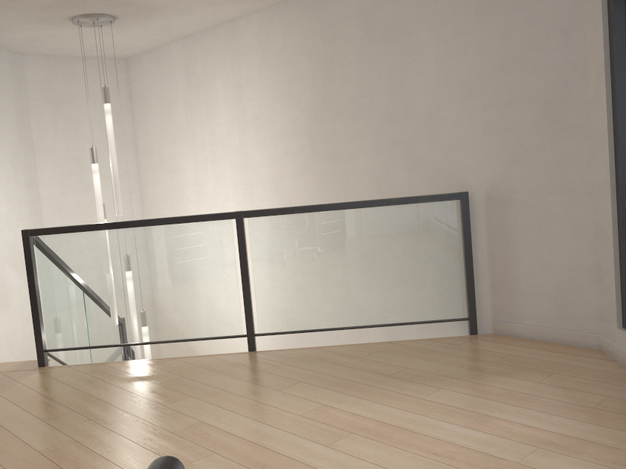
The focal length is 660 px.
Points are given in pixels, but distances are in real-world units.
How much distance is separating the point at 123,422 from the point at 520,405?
2077mm

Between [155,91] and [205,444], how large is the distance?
5113 millimetres

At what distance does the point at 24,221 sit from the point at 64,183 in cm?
75

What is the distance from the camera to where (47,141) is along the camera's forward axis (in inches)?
280

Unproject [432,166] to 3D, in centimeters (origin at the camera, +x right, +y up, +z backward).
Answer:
(87, 50, -482)

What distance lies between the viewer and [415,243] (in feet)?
15.1

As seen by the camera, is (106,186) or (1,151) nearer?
(1,151)

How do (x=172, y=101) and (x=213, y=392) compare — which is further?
(x=172, y=101)

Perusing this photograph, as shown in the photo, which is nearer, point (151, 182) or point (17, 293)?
point (17, 293)

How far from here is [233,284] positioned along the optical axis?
4660mm

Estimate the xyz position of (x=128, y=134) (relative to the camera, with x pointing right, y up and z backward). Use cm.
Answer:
(-219, 120, -777)

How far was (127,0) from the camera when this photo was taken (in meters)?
5.14

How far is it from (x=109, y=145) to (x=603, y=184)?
388cm

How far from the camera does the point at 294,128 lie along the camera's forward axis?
5.81 meters

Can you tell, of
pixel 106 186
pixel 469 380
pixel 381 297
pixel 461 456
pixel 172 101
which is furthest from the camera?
pixel 106 186

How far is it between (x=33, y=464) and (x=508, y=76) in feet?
11.6

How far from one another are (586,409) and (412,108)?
2.48 m

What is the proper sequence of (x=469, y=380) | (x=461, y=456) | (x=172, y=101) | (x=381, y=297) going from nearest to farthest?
(x=461, y=456) < (x=469, y=380) < (x=381, y=297) < (x=172, y=101)

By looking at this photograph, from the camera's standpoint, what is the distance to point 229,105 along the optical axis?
643 cm

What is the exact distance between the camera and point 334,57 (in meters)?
5.35

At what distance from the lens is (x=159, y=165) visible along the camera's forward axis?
7520 millimetres

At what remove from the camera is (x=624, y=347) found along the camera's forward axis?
3789 millimetres

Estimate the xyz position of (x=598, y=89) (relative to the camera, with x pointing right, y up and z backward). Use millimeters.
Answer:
(1630, 830, -3802)
